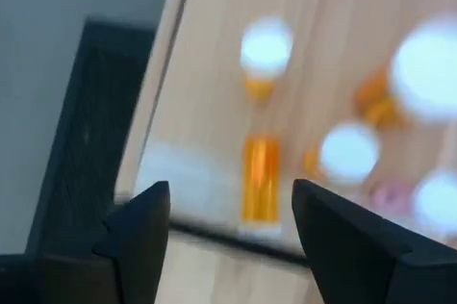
Counting everything to the gripper's left as seen by the camera, is the white cap located at x=447, y=59 one of the things counted?
no
If the white cap located at x=447, y=59 were slid sideways to the nearer side edge of the photo, which edge would it reach, left or right?
right
